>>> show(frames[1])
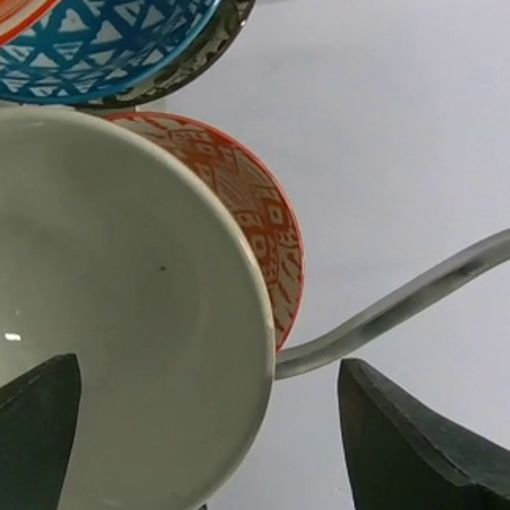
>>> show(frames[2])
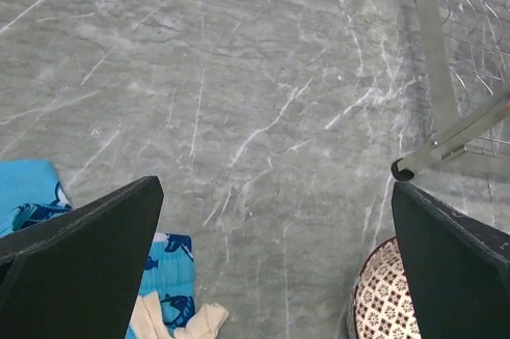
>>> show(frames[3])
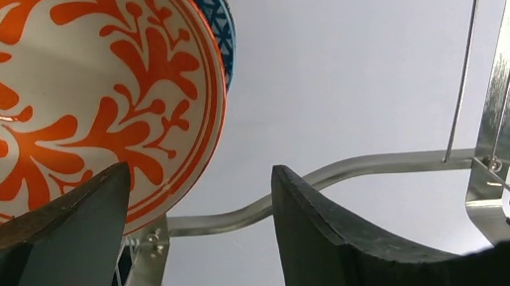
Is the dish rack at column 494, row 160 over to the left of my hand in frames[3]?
No.
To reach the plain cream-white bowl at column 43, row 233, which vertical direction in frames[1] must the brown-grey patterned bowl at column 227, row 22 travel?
Down.
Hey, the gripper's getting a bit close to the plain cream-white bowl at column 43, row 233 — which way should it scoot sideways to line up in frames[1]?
Left.
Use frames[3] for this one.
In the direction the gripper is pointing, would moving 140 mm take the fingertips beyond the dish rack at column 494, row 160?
Yes.
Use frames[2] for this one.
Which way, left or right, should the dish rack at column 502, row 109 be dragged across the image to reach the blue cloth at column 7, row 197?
Left.
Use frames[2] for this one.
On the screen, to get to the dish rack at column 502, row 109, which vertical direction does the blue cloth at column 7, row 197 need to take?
Up.
